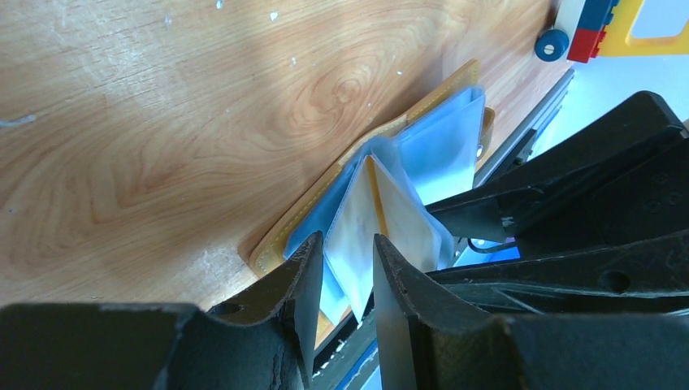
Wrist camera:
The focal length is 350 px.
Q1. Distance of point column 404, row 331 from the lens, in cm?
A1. 6.1

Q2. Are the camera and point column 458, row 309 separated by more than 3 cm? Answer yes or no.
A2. yes

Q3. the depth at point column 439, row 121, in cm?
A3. 19.1

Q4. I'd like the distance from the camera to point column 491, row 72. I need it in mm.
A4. 273

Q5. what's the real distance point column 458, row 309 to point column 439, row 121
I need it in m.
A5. 0.137

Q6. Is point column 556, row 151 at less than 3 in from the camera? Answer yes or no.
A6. no

